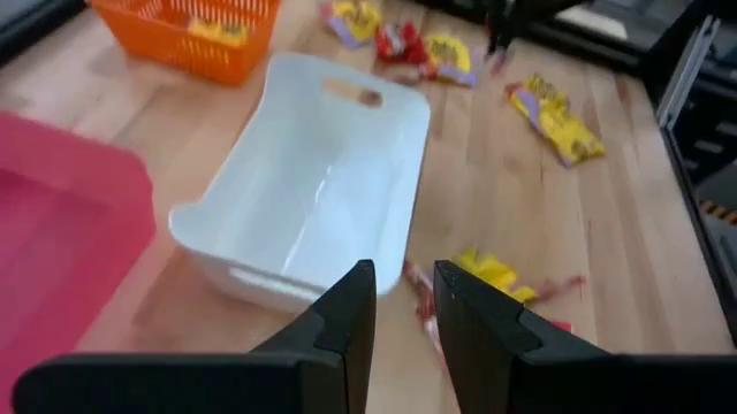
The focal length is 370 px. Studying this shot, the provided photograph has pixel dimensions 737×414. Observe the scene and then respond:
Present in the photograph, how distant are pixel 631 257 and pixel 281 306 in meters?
0.347

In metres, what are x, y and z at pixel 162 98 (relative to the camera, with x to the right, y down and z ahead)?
(-0.204, -0.110, 0.362)

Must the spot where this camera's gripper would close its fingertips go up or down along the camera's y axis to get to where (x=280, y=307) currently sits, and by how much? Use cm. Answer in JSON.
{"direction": "down", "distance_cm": 5.0}

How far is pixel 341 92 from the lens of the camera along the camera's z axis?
1.125 feet

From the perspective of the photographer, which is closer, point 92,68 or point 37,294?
point 37,294

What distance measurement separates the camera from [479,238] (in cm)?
34.8

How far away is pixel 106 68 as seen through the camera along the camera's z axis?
1.207ft

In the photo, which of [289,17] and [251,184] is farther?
[289,17]

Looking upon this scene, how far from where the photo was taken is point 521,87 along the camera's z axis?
0.480 m

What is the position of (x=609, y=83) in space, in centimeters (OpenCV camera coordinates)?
(36.2, -19.3, 56.1)

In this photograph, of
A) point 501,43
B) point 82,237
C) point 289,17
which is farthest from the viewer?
point 289,17

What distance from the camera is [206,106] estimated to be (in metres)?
0.369

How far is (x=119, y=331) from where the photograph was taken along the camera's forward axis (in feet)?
0.804

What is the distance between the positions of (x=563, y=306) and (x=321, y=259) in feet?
0.706

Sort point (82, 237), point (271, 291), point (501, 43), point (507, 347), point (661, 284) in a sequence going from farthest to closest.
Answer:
point (661, 284) > point (501, 43) > point (82, 237) > point (271, 291) > point (507, 347)

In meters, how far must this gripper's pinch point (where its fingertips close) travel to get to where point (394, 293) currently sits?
0.197

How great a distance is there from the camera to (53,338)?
0.682 ft

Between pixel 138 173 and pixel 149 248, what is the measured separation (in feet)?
0.206

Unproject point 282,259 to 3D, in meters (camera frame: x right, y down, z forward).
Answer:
(-0.070, 0.038, 0.292)

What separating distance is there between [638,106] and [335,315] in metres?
0.640

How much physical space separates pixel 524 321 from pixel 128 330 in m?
0.268

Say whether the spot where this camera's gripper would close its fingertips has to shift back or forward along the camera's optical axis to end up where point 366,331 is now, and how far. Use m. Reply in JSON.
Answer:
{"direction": "back", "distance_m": 0.030}

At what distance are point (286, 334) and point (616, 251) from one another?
408 mm

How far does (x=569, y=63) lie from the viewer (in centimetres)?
56.7

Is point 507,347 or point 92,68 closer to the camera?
point 507,347

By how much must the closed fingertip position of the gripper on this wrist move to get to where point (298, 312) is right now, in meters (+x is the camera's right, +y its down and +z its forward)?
(-0.062, 0.054, 0.158)

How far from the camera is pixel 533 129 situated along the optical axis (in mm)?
457
